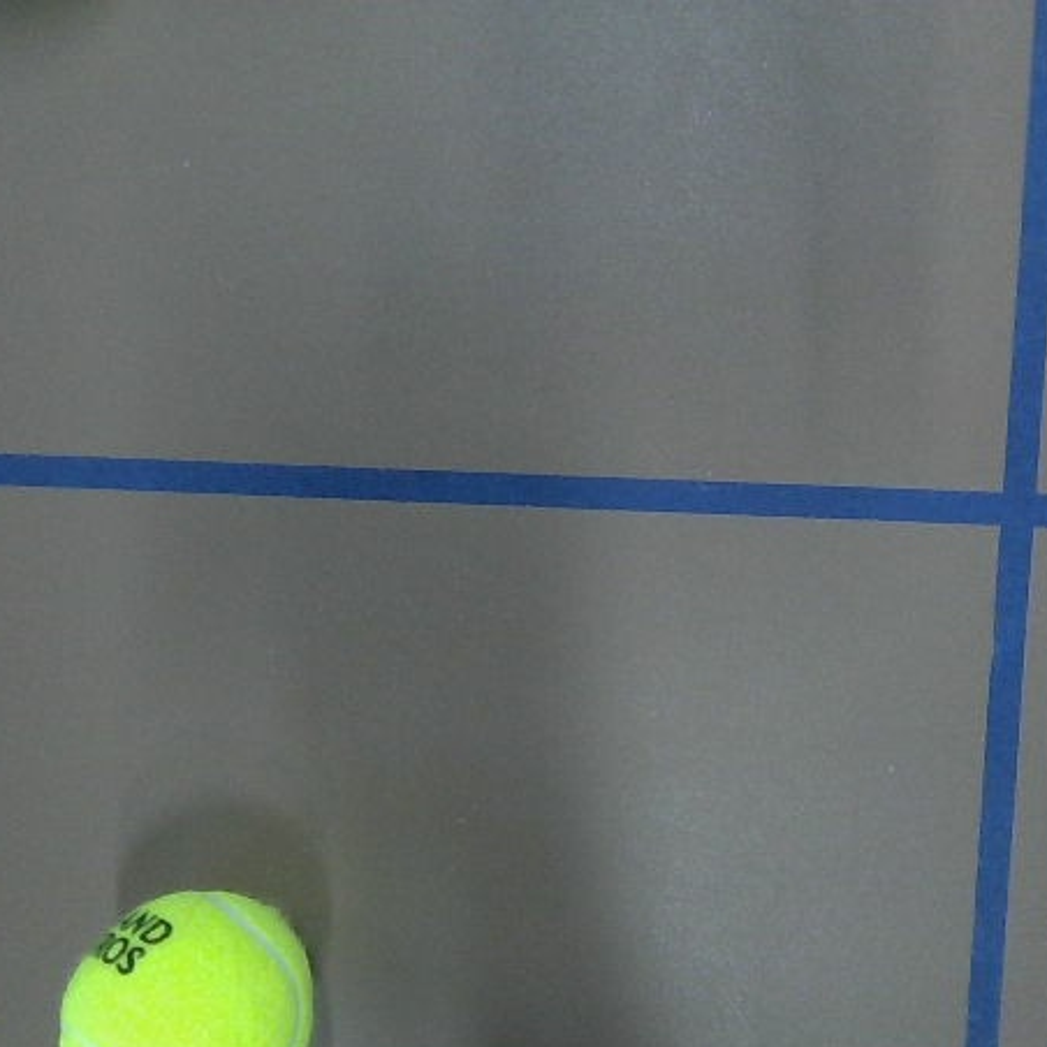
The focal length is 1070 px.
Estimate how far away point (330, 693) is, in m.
0.338
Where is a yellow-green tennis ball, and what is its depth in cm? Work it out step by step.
Pixel: (186, 1018)
Edges: (63, 1001), (311, 1001)
Span in the image = 311 - 63 = 248 px
Actual span ≈ 6.6 cm
Depth = focal length × actual span / span in the image = 1070 × 6.6 / 248 = 28.5 cm
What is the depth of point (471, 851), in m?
0.339
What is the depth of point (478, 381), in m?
0.330
